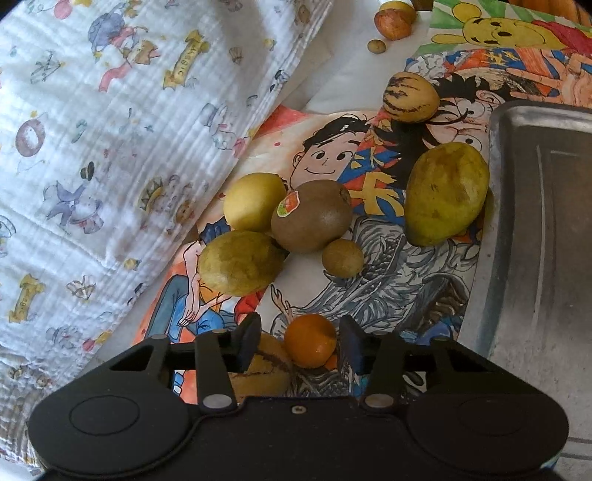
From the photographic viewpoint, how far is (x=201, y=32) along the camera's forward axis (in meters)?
0.204

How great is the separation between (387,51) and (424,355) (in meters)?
0.447

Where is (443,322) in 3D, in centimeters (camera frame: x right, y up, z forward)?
(8.3, -3.9, 14.1)

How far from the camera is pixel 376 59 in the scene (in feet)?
1.100

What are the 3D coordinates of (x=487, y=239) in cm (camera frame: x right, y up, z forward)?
(11.3, 0.9, 13.9)

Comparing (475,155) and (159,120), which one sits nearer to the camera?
(475,155)

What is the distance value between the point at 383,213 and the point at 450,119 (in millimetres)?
125

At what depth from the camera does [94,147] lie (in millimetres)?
191

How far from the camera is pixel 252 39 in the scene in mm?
257

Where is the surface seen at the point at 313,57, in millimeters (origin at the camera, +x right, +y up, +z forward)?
(22, 295, 337)

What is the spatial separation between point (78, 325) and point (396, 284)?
0.333 m

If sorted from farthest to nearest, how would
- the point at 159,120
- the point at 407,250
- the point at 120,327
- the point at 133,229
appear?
the point at 120,327, the point at 133,229, the point at 159,120, the point at 407,250

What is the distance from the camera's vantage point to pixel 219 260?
0.202 m

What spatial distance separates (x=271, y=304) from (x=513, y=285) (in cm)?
17.6

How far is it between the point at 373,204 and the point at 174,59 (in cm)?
23.9

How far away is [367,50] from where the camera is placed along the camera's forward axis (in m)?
0.358

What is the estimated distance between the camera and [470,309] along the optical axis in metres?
0.128

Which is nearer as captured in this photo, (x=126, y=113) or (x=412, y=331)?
(x=412, y=331)

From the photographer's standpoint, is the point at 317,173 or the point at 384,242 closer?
the point at 384,242

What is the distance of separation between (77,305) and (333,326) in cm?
27.3

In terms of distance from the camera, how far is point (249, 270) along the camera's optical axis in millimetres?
201

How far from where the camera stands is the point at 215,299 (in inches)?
10.15

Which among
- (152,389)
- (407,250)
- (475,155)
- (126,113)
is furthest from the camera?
(126,113)
